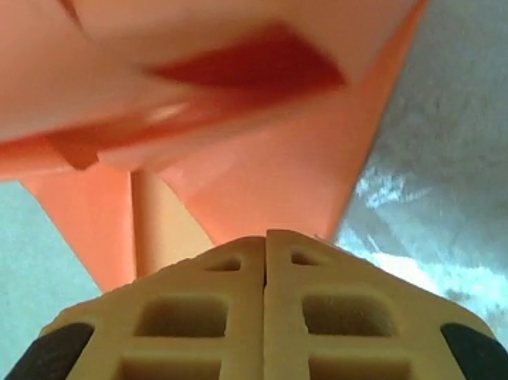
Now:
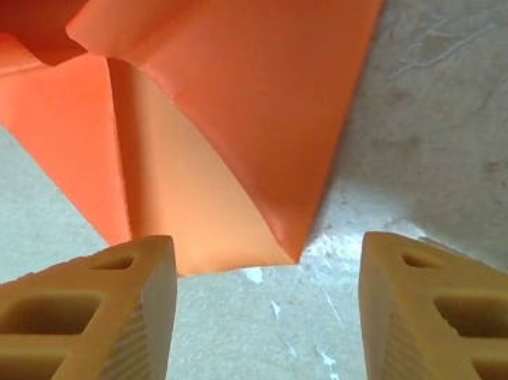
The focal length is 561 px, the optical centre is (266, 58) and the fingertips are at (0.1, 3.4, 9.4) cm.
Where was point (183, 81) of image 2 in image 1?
[193, 190]
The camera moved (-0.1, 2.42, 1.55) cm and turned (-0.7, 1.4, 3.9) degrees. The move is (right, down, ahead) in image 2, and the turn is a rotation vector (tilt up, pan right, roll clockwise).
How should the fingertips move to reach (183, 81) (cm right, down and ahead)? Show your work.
Match in image 1: (193, 190)
Lens distortion: small
Without the rotation = (193, 190) rotated by (0.7, -1.4, -3.9) degrees = (188, 188)
Disparity in y = 188 − 81 = 107 px
Pixels from centre = 188 − 58 = 130 px
Depth = (focal length × move down − pixels from centre × move ahead) / disparity = (561 × 2.42 − 130 × 1.55) / 107 = (1357.62 − 201.5) / 107 = 1156.12 / 107 = 10.8 cm
Right of the camera = (x − centre x) × depth / focal length = (183 − 266) × 10.8 / 561 = -1.6 cm
Down from the camera = (y − centre y) × depth / focal length = (81 − 58) × 10.8 / 561 = 0.4 cm
From the fingertips = (right, down, depth) − fingertips = (-1.6, 0.4, 10.8) − (0.1, 3.4, 9.4) = (-1.7, -3.0, 1.4) cm
Between the fingers? no
